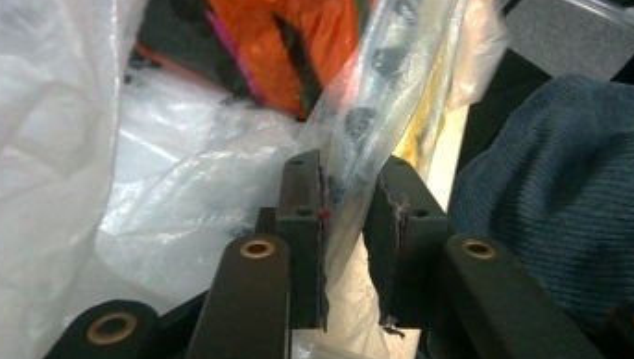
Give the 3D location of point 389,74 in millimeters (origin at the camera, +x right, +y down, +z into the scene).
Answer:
(19, -28, 108)

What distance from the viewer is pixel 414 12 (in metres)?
0.11

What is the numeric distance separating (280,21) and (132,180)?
0.08 meters

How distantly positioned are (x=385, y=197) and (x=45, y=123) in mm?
122

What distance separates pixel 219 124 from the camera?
0.15 meters

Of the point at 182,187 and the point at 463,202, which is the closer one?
the point at 182,187

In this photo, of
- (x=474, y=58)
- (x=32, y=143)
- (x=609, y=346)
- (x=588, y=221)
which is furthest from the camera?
(x=588, y=221)

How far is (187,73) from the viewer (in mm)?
147

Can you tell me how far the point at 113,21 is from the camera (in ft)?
0.45

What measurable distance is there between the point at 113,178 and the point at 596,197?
0.21 m

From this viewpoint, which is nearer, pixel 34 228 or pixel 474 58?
pixel 34 228

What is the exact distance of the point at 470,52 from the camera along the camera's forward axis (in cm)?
16.4

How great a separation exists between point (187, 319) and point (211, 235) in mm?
74

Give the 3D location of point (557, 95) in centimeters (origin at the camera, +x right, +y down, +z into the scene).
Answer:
(15.0, -5.3, 25.2)

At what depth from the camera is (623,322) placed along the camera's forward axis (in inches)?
2.24

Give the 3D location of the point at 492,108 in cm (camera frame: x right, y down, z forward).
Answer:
(10.6, -4.3, 24.5)

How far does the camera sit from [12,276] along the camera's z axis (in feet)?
0.44

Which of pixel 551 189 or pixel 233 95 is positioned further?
pixel 551 189

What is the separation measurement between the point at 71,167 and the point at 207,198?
50 millimetres

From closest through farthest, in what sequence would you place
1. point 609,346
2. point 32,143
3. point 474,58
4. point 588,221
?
1. point 609,346
2. point 32,143
3. point 474,58
4. point 588,221

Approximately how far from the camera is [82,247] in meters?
0.14

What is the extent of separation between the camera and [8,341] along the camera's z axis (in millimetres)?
126

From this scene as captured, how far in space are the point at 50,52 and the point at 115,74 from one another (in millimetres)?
23
